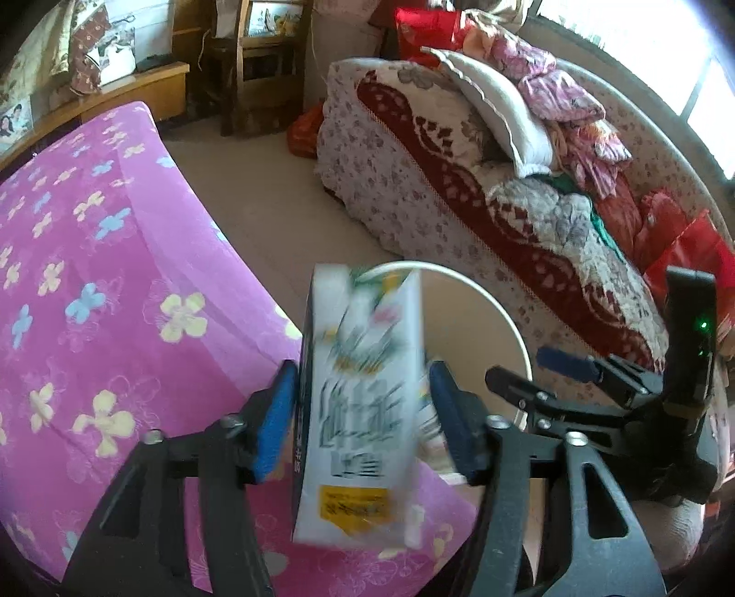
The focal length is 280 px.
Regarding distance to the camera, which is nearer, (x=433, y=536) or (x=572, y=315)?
(x=433, y=536)

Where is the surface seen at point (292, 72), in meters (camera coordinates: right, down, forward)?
(-0.345, -1.108, 1.013)

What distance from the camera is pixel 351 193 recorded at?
0.843 metres

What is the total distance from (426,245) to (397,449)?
2.160 ft

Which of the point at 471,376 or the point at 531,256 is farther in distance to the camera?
the point at 531,256

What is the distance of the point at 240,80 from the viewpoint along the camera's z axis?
2.763 feet

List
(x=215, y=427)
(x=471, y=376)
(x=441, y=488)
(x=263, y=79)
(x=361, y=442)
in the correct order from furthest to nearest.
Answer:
1. (x=263, y=79)
2. (x=471, y=376)
3. (x=441, y=488)
4. (x=361, y=442)
5. (x=215, y=427)

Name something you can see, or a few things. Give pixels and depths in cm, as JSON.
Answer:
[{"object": "blurred milk carton", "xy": [363, 404], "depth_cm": 10.1}]

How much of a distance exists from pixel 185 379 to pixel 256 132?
1.343 meters

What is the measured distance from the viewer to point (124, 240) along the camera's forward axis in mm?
177

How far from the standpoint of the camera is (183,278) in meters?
0.175

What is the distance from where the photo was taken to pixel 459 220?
0.559m

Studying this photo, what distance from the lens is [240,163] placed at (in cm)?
98.6

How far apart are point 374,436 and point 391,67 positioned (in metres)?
0.742

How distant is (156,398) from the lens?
0.127 meters

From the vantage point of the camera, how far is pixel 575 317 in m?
0.447

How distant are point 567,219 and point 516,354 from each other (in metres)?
0.359

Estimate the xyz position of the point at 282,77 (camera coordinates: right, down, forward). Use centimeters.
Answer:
(-37.7, -103.1, 96.9)
